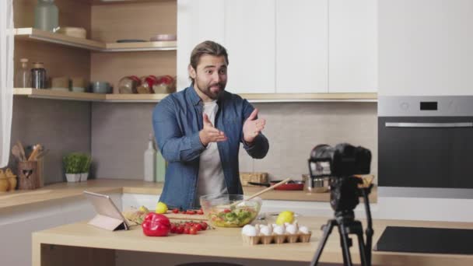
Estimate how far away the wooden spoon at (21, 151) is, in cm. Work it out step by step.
Edges: (19, 140), (23, 161)
True size parallel to the image plane ≈ 12.7 cm
Size in pixels = √((23 - 19)² + (161 - 140)²) = 21 px
Focal length ≈ 690 px
Depth = focal length · true size / size in pixels = 690 · 12.7 / 21 = 417.3 cm
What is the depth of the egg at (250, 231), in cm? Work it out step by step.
Edges: (241, 231), (257, 231)
True size parallel to the image plane ≈ 5.6 cm
Size in pixels = 257 - 241 = 16 px
Depth = focal length · true size / size in pixels = 690 · 5.6 / 16 = 241.5 cm
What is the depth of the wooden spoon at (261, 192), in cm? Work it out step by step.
Edges: (237, 205), (289, 178)
True size parallel to the image plane ≈ 23.2 cm
Size in pixels = √((289 - 237)² + (205 - 178)²) = 59 px
Depth = focal length · true size / size in pixels = 690 · 23.2 / 59 = 271.3 cm
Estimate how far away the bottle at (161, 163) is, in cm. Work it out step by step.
Edges: (158, 149), (157, 182)
True size parallel to the image plane ≈ 23.1 cm
Size in pixels = √((158 - 157)² + (182 - 149)²) = 33 px
Depth = focal length · true size / size in pixels = 690 · 23.1 / 33 = 483.0 cm
